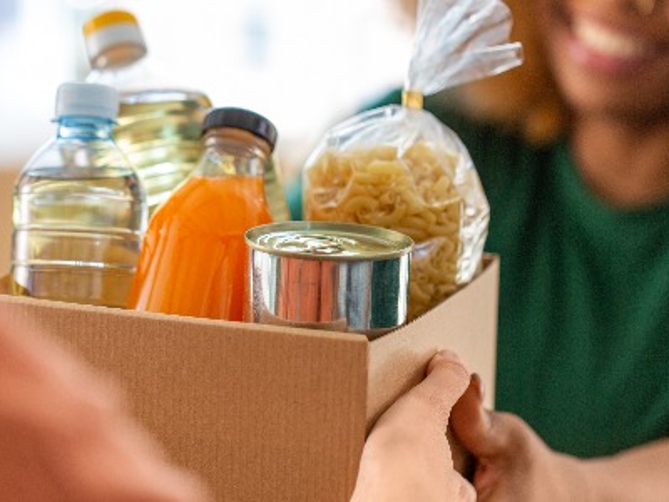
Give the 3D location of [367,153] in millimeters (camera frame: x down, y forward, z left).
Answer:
(-73, 796, -24)

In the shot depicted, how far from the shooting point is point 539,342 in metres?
1.40

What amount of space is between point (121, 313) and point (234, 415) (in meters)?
0.10

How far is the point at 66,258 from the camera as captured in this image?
0.78 metres

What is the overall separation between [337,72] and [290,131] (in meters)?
0.19

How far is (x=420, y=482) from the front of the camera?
0.62 meters

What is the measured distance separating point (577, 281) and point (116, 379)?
0.85m

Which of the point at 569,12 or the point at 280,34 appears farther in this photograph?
the point at 280,34

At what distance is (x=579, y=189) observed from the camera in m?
1.40

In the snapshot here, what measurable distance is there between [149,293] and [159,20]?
6.79ft

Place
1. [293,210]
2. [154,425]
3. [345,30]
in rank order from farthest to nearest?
1. [345,30]
2. [293,210]
3. [154,425]

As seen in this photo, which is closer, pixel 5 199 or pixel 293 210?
pixel 293 210

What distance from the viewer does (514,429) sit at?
2.76 ft

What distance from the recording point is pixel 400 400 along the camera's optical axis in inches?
26.7

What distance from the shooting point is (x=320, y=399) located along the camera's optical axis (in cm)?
64

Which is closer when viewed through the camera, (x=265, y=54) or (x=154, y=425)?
(x=154, y=425)

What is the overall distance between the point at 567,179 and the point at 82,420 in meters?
1.20

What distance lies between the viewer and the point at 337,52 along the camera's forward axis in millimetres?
2653

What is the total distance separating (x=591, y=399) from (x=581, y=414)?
0.02 metres

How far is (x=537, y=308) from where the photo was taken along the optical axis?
4.60 ft

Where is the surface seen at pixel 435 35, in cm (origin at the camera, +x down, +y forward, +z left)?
(-18, 88, -8)

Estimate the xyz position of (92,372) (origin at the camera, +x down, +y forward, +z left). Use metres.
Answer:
(0.08, 0.69, 0.16)

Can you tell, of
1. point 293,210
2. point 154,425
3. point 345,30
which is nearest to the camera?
point 154,425
